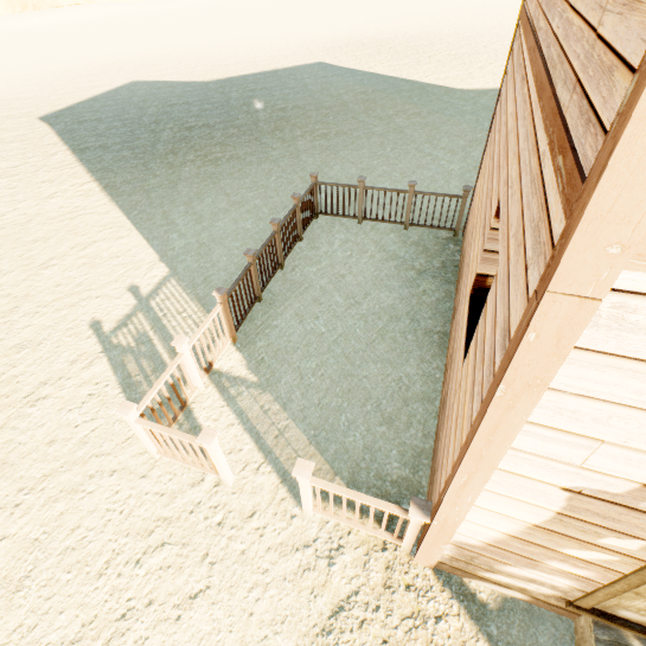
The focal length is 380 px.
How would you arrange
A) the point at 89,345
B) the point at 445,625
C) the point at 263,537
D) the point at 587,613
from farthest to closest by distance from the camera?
the point at 89,345
the point at 263,537
the point at 445,625
the point at 587,613

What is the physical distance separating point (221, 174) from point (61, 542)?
30.7ft

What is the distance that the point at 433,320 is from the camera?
6175mm

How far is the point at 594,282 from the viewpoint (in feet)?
4.33

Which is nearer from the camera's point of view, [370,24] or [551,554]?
[551,554]

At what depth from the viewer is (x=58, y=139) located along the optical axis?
13.5m

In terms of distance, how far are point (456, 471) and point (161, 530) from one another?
129 inches

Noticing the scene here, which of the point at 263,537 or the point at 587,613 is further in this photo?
the point at 263,537

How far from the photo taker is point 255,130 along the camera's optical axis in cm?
1317

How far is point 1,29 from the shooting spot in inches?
1770

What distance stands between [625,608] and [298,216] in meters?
6.81

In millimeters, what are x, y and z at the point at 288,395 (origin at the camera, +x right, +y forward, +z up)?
(-487, 5199, -990)

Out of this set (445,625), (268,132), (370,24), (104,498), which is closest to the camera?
(445,625)

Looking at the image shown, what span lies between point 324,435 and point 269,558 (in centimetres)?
146

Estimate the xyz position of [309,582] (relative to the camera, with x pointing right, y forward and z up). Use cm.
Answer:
(-14, 366, -249)

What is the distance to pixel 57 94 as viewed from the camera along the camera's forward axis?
18772mm

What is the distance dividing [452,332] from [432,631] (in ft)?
11.2

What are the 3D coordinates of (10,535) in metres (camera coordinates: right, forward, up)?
(-3.42, 3.96, -2.31)

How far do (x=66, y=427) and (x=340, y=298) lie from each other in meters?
4.50

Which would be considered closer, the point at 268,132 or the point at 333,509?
the point at 333,509

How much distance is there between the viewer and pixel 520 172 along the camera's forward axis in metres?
2.67

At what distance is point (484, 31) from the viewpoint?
25.1 meters

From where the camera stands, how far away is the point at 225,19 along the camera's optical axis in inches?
1542
